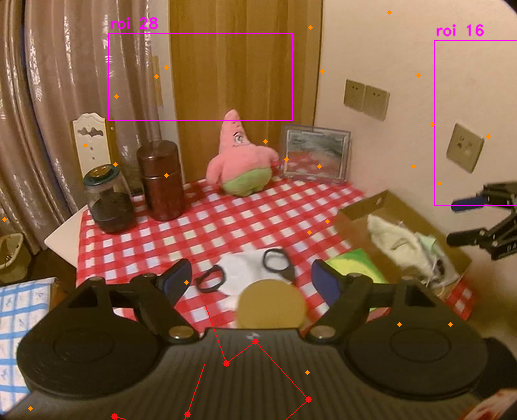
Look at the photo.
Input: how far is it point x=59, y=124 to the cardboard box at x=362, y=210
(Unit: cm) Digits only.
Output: 160.2
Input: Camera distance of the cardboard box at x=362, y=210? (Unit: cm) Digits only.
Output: 60.8
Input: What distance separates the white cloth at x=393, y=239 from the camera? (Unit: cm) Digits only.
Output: 45.2
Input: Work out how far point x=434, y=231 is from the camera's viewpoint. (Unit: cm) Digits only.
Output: 49.7
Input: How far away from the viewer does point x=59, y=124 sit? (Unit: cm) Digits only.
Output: 104.4
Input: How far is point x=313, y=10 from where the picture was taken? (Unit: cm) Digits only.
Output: 59.0
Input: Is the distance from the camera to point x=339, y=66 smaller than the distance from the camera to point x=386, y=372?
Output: No
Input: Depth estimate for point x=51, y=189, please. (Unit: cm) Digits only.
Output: 116.6
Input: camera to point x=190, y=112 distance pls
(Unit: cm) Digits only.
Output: 63.9
